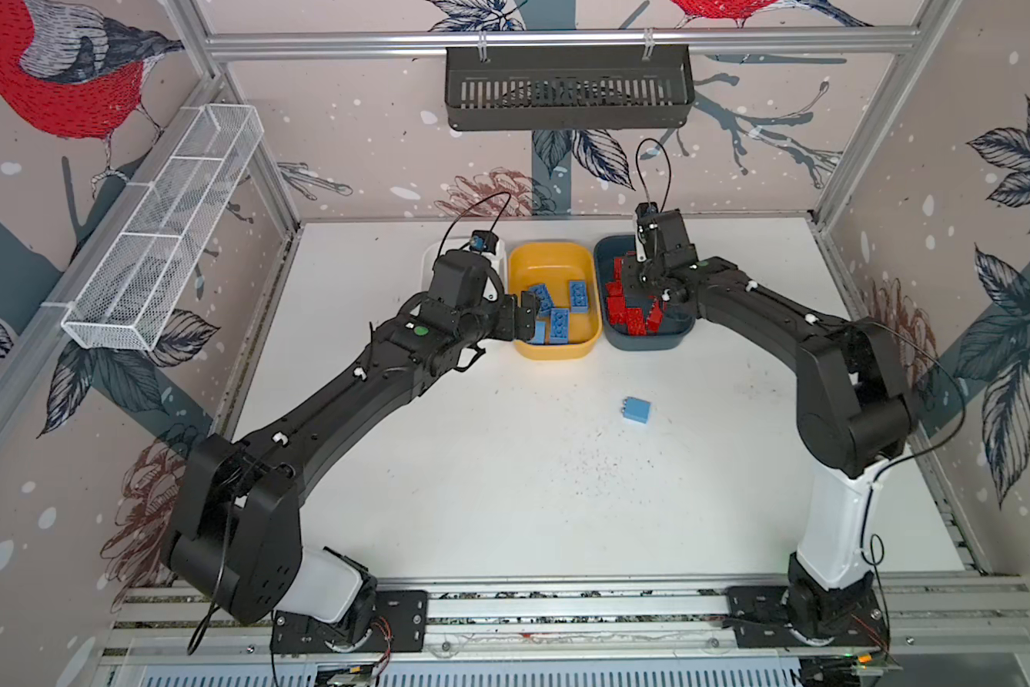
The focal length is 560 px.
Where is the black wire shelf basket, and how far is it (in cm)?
(526, 88), 108.1 cm
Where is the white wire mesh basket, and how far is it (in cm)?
(123, 304), 70.7 cm
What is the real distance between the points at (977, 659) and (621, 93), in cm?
101.6
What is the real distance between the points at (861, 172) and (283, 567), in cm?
120.2
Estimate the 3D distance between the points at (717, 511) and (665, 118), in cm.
62.5
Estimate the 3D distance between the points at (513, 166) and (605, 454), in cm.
60.9
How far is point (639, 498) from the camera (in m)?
0.85
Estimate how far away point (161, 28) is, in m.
0.87
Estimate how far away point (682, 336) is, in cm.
99.6
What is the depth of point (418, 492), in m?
0.86
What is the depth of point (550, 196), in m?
1.24
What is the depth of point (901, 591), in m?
0.78
